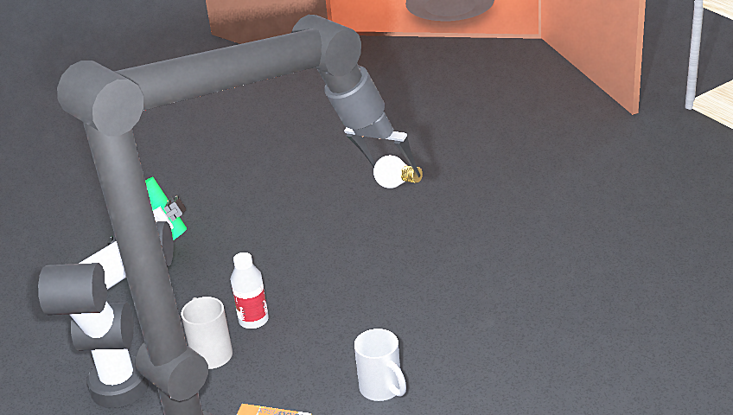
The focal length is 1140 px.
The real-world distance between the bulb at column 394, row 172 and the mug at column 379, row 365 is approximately 0.31 meters.
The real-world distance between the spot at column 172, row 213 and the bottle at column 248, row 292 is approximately 0.20 meters.
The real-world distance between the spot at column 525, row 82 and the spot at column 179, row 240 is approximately 0.87 meters.
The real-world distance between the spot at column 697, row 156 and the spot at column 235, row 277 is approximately 0.96 meters.
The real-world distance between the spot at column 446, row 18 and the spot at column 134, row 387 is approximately 1.36 meters.
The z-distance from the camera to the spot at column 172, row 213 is 1.94 meters.
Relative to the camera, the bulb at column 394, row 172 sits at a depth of 1.80 meters.
